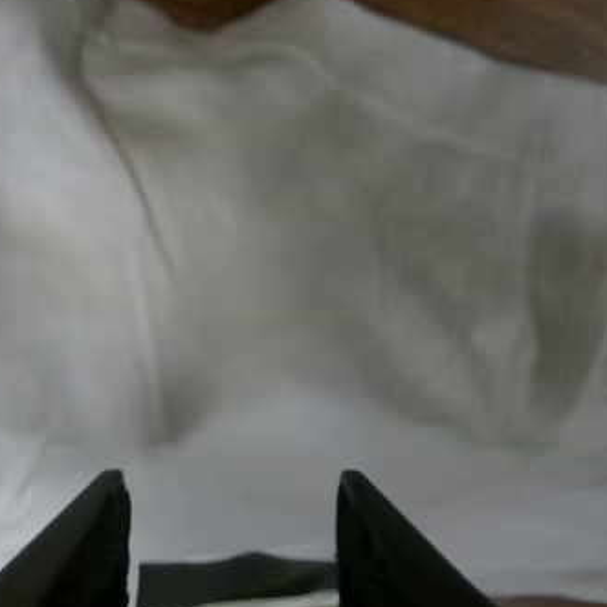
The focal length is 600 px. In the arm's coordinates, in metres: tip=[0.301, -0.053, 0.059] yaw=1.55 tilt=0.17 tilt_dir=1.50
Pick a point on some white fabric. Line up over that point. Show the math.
White fabric: pixel (222, 259)
Spot straight below the gripper: (191, 306)
Error right in the picture ≈ 0.008 m
Error up in the picture ≈ 0.014 m
Picture right, in the arm's axes = (cos(yaw), sin(yaw)) = (cos(1.55), sin(1.55)) = (0.021, 1.000)
Picture up, in the arm's axes = (-sin(yaw), cos(yaw)) = (-1.000, 0.021)
Move = error right × picture right + error up × picture up = 0.008 × (0.021, 1.000) + 0.014 × (-1.000, 0.021) = (-0.014, 0.008) m
Target = tip + move = (0.301, -0.053) + (-0.014, 0.008) = (0.287, -0.045) m
Distance to move = √((-0.014)² + 0.008²) = 0.016 m
Lined up to begin with (within 0.02 m)? 0.016 < 0.02, so yes
